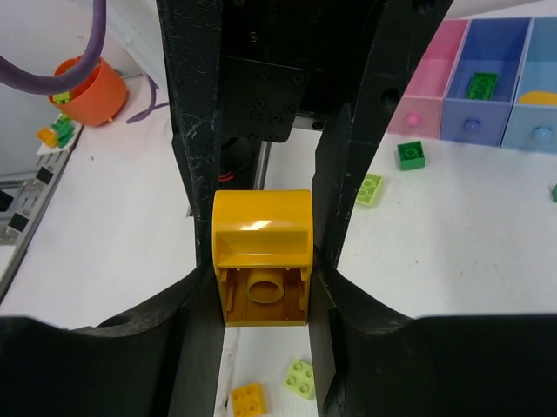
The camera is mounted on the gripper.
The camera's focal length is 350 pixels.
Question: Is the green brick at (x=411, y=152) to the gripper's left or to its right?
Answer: right

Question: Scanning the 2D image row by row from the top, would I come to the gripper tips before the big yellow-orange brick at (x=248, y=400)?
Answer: yes

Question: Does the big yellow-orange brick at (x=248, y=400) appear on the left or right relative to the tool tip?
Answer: left

